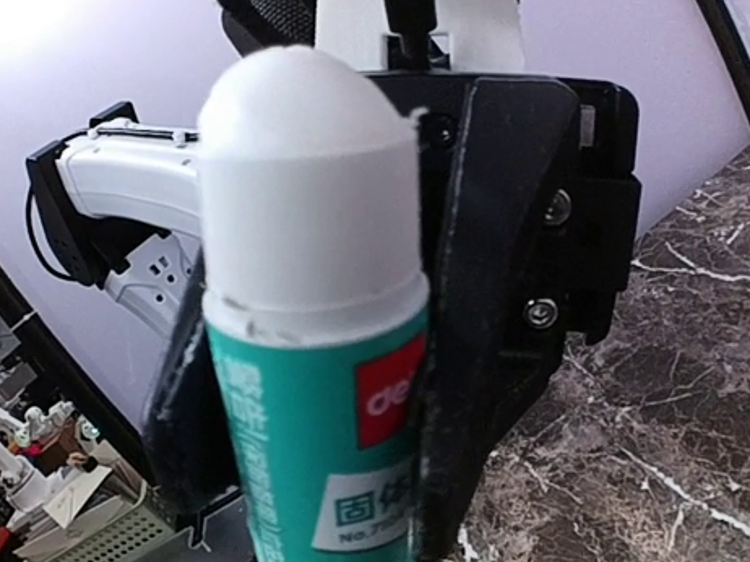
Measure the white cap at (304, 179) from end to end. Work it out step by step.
Actual size ≈ 2.0 cm
Edges: (199, 184), (417, 174)
Size in the image = √((417 − 199)² + (184 − 174)²) = 218 px
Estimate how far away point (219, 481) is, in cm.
6.1
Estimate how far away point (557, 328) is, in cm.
10.6
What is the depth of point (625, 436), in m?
0.408
